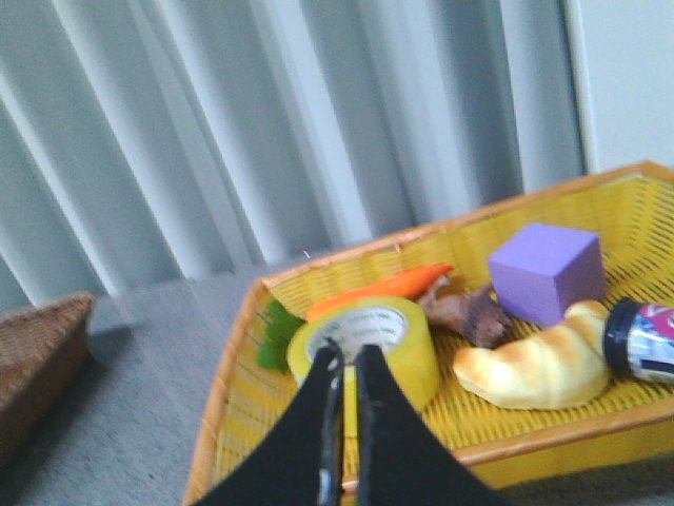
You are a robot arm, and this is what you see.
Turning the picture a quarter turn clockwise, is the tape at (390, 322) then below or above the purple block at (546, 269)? Above
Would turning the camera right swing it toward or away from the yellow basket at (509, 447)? Toward
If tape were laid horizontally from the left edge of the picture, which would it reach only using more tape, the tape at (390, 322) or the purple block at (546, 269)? The purple block
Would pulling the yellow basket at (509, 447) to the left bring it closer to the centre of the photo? Yes
